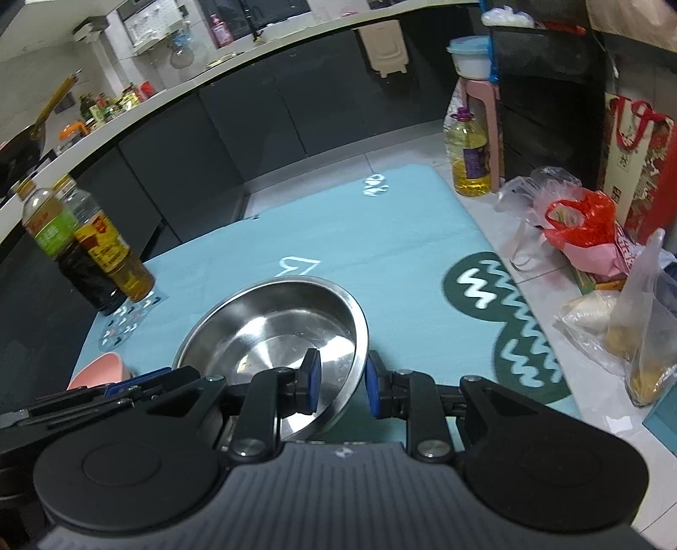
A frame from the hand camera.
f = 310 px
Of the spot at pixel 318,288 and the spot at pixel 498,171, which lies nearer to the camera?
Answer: spot at pixel 318,288
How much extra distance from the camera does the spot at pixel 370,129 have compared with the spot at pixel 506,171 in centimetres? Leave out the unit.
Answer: 53.2
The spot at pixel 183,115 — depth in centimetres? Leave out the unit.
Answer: 114.1
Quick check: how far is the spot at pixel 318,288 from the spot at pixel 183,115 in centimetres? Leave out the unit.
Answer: 139.5
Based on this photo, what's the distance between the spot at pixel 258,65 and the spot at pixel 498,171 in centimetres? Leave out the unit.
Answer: 122.5
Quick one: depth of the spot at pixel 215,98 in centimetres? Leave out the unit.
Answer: 134.8
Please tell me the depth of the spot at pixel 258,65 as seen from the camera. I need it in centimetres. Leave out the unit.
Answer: 126.1
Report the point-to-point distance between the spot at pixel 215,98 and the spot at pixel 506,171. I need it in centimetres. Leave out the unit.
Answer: 142.8
